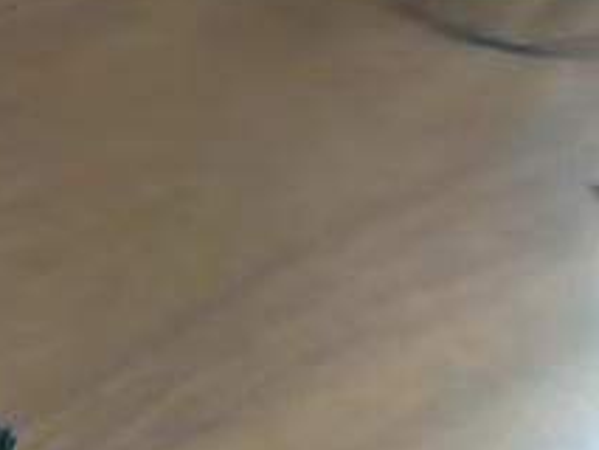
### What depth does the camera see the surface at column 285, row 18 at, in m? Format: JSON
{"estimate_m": 0.378}

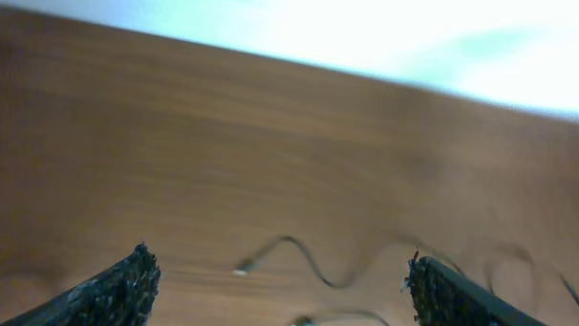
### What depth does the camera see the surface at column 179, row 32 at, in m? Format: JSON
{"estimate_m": 0.565}

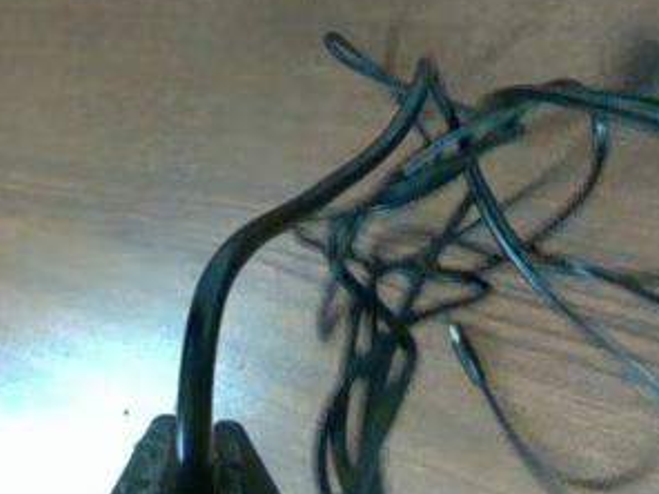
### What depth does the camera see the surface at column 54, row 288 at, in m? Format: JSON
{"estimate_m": 0.474}

